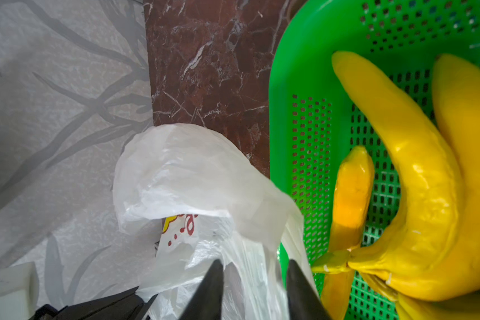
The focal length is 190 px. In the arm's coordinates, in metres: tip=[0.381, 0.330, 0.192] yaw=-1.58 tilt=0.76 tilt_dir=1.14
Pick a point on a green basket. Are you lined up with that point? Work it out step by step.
Green basket: pixel (399, 28)
Where the gripper would land, going straight down: (339, 194)
Offset right in the image ≈ 0.034 m
Offset up in the image ≈ 0.139 m
Image right, in the arm's axes = (cos(yaw), sin(yaw)) = (cos(-1.58), sin(-1.58)) = (-0.009, -1.000)
Image up, in the arm's axes = (-sin(yaw), cos(yaw)) = (1.000, -0.009)
Move = offset right * image right + offset up * image up = 0.034 * (-0.009, -1.000) + 0.139 * (1.000, -0.009) = (0.139, -0.035) m
Target = tip + move = (0.381, 0.330) + (0.139, -0.035) = (0.520, 0.295) m
Length of the move = sqrt(0.139^2 + (-0.035)^2) = 0.143 m
Lined up (within 0.02 m)? 0.143 >= 0.02, so no
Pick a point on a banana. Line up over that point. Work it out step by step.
Banana: pixel (417, 240)
Where the gripper would land, going straight down: (339, 194)
Offset right in the image ≈ 0.063 m
Offset up in the image ≈ -0.011 m
Image right, in the arm's axes = (cos(yaw), sin(yaw)) = (cos(-1.58), sin(-1.58)) = (-0.009, -1.000)
Image up, in the arm's axes = (-sin(yaw), cos(yaw)) = (1.000, -0.009)
Move = offset right * image right + offset up * image up = 0.063 * (-0.009, -1.000) + (-0.011) * (1.000, -0.009) = (-0.012, -0.063) m
Target = tip + move = (0.381, 0.330) + (-0.012, -0.063) = (0.369, 0.267) m
Length of the move = sqrt((-0.012)^2 + (-0.063)^2) = 0.064 m
Lined up before moving (within 0.02 m)? 0.064 >= 0.02, so no
